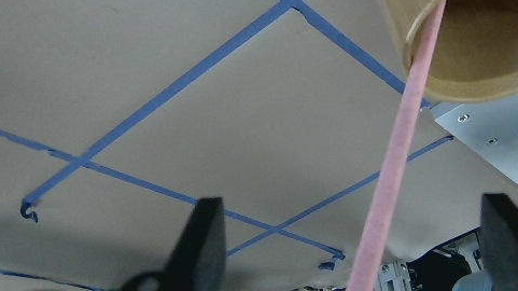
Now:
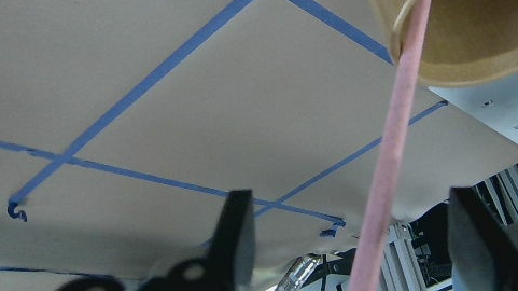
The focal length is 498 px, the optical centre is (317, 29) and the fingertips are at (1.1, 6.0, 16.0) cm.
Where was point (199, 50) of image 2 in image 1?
[221, 64]
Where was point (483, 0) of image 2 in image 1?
[488, 27]
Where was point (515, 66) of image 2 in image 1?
[515, 87]
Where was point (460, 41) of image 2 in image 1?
[466, 62]
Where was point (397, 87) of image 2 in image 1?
[407, 93]
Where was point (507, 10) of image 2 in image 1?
[510, 36]
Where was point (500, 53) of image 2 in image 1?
[502, 74]
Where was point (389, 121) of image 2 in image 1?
[397, 123]
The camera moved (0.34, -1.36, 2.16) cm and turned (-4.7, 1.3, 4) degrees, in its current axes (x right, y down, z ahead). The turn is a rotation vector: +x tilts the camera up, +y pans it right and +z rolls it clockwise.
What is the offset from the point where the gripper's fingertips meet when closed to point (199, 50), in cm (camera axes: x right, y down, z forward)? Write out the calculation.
In image 1: (221, 64)
Lens distortion: small
With the camera's turn undone = (221, 64) rotated by (4.7, -1.3, -4) degrees = (211, 30)
Disparity in y = 30 - 50 = -20 px
Pixels from centre = 30 - 29 = 1 px
Depth = (focal length × move down - pixels from centre × move ahead) / disparity = (498 × (-1.36) - 1 × 2.16) / (-20) = (-677.28 - 2.16) / (-20) = -679.44 / (-20) = 34.0 cm
Right of the camera = (x - centre x) × depth / focal length = (199 - 317) × 34.0 / 498 = -8.1 cm
Down from the camera = (y - centre y) × depth / focal length = (50 - 29) × 34.0 / 498 = 1.4 cm
From the fingertips = (right, down, depth) - fingertips = (-8.1, 1.4, 34.0) - (1.1, 6.0, 16.0) = (-9.2, -4.6, 18.0) cm
Would closing now pinch that exact spot? no
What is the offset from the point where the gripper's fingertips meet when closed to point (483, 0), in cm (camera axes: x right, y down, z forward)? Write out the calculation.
In image 1: (488, 27)
Lens distortion: small
With the camera's turn undone = (488, 27) rotated by (4.7, -1.3, -4) degrees = (474, -25)
Disparity in y = -25 - 0 = -25 px
Pixels from centre = -25 - 29 = -54 px
Depth = (focal length × move down - pixels from centre × move ahead) / disparity = (498 × (-1.36) - (-54) × 2.16) / (-25) = (-677.28 - (-116.64)) / (-25) = -560.64 / (-25) = 22.4 cm
Right of the camera = (x - centre x) × depth / focal length = (483 - 317) × 22.4 / 498 = 7.5 cm
Down from the camera = (y - centre y) × depth / focal length = (0 - 29) × 22.4 / 498 = -1.3 cm
From the fingertips = (right, down, depth) - fingertips = (7.5, -1.3, 22.4) - (1.1, 6.0, 16.0) = (6.4, -7.3, 6.4) cm
Would closing now pinch that exact spot? no
